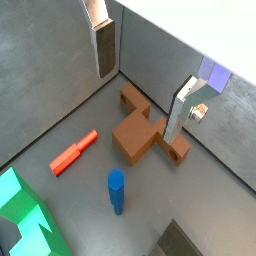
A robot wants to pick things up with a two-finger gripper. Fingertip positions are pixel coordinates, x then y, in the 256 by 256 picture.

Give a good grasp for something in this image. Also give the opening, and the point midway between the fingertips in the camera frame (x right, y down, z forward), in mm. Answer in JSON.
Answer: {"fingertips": [[73, 138], [87, 164]], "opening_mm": 59, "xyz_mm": [-91, 33, 320]}

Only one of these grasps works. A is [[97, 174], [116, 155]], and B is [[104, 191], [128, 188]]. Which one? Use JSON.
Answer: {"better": "B", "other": "misses"}

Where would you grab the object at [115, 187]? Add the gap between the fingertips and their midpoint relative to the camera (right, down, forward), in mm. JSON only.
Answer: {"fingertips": [[101, 194], [131, 189]], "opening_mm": 42, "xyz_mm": [-12, 65, 215]}

